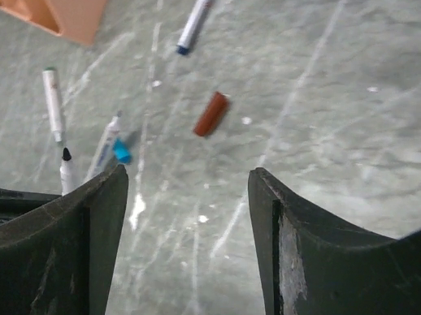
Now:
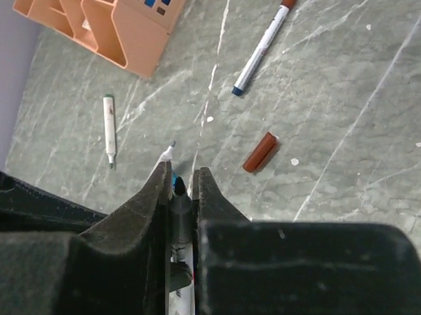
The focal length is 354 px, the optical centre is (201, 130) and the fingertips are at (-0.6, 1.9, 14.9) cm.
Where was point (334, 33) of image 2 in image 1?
out of view
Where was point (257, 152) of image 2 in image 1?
[207, 114]
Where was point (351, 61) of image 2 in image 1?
[299, 5]
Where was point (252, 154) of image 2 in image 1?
[202, 117]
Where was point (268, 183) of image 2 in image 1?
[221, 145]
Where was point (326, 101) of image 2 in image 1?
[275, 51]
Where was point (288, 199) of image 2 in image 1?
[243, 161]
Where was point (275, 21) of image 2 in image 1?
out of view
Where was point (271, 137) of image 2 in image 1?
[220, 97]
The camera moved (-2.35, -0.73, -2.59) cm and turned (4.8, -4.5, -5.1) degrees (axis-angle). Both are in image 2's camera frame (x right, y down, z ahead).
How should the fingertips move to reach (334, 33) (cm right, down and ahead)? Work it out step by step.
In image 1: out of view, so can't triangulate
Estimated depth ≈ 31.8 cm
Right of the camera = (x - centre x) · depth / focal length = (334 - 201) · 31.8 / 354 = 11.9 cm
Down from the camera = (y - centre y) · depth / focal length = (33 - 130) · 31.8 / 354 = -8.7 cm
From the fingertips = (right, down, depth) - fingertips = (11.9, -8.7, 31.8) - (-0.6, 1.9, 14.9) = (12.5, -10.6, 16.9) cm
Would closing now pinch that exact spot? no
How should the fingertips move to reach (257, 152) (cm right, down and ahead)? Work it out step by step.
In image 1: (207, 114)
Lens distortion: small
Corrected for the turn = (207, 114) rotated by (-4.8, 4.5, 5.1) degrees = (235, 145)
Disparity in x = 235 - 257 = -22 px
Pixels from centre = 235 - 201 = 34 px
Depth = (focal length · move right - pixels from centre · move ahead) / disparity = (354 · (-2.35) - 34 · (-2.59)) / (-22) = (-831.9 - (-88.06)) / (-22) = -743.84 / (-22) = 33.8 cm
Right of the camera = (x - centre x) · depth / focal length = (257 - 201) · 33.8 / 354 = 5.3 cm
Down from the camera = (y - centre y) · depth / focal length = (152 - 130) · 33.8 / 354 = 2.1 cm
From the fingertips = (right, down, depth) - fingertips = (5.3, 2.1, 33.8) - (-0.6, 1.9, 14.9) = (5.9, 0.2, 18.9) cm
Would closing now pinch that exact spot? no
